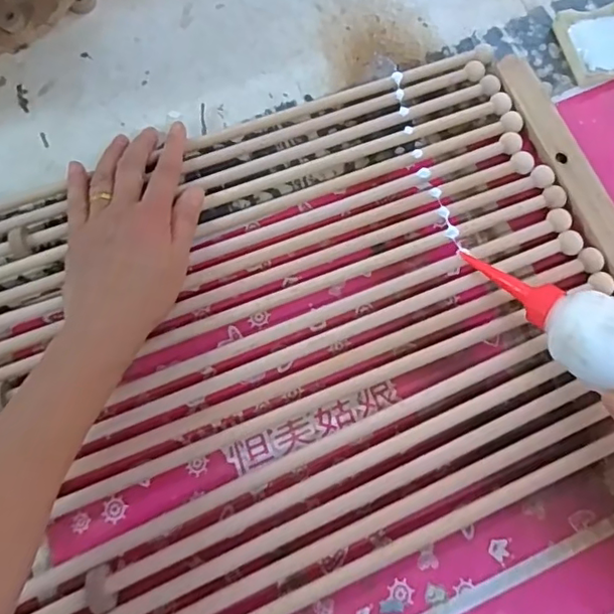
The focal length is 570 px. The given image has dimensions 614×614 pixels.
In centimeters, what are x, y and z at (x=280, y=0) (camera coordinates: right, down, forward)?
(-2.5, -29.1, 49.0)

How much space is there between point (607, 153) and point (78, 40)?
1.575 feet

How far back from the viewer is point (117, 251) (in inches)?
16.02

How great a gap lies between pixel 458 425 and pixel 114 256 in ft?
0.880

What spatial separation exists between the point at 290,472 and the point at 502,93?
13.37 inches

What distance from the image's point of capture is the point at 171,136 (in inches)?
17.68

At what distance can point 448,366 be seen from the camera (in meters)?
0.430

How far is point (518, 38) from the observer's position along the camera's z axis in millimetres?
466

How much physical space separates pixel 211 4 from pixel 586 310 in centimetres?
41.5

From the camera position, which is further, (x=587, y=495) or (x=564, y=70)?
(x=564, y=70)

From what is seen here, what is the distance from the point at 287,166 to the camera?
0.463 metres

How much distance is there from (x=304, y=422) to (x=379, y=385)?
6.0cm

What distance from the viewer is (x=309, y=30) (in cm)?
48.4

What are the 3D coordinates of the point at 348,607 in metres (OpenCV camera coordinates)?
(0.030, 0.182, 0.416)

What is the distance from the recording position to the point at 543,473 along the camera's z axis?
1.359 feet

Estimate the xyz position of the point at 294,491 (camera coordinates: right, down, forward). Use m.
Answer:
(-0.006, 0.117, 0.429)

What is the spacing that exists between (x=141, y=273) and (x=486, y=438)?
10.46 inches

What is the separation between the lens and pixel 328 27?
47.8cm

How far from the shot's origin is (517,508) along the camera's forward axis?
0.416 metres

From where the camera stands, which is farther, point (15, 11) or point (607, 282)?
point (15, 11)
